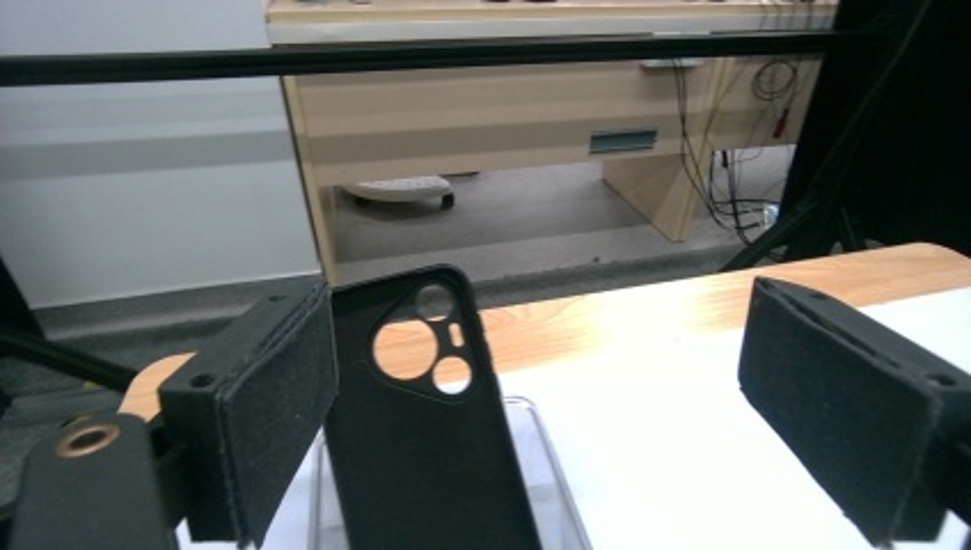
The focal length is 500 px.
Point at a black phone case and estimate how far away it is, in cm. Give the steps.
Location: (420, 441)
Edges: (328, 443), (500, 403)
Size in the image = √((500 − 328)² + (443 − 403)²) = 177 px
Real size ≈ 7.8 cm
Depth = focal length × real size / size in the image = 500 × 7.8 / 177 = 22.0 cm
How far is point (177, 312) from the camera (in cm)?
138.4
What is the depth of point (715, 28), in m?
1.330
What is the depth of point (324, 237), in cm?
138.4
